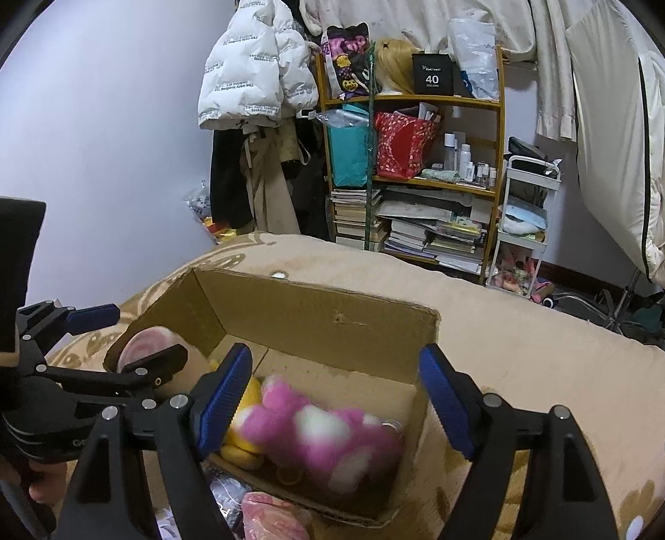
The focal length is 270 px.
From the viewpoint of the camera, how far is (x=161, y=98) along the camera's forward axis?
2.753ft

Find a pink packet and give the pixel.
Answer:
(273,520)

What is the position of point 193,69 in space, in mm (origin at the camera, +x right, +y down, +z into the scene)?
(-689, -995, 891)

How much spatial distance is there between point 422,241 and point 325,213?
459mm

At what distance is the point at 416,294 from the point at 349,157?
74.7 cm

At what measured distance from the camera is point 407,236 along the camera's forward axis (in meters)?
1.062

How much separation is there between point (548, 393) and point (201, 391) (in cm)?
32.5

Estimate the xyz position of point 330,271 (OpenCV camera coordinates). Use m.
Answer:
(-0.003, 0.003, 0.442)

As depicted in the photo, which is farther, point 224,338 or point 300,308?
point 224,338

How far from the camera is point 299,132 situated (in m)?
1.092

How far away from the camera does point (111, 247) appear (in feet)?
2.880

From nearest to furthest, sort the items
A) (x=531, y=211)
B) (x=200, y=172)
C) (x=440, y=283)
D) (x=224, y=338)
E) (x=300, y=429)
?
(x=300, y=429) → (x=224, y=338) → (x=440, y=283) → (x=531, y=211) → (x=200, y=172)

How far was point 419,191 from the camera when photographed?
0.984 meters

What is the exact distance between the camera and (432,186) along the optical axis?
0.930 metres

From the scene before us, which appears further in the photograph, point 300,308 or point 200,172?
point 200,172

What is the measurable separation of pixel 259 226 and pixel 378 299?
3.651 ft

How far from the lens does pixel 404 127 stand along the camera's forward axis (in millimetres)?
832

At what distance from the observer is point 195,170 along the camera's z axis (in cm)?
110.8

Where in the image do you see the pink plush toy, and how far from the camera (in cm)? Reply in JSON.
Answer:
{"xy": [324, 439], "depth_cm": 14.6}
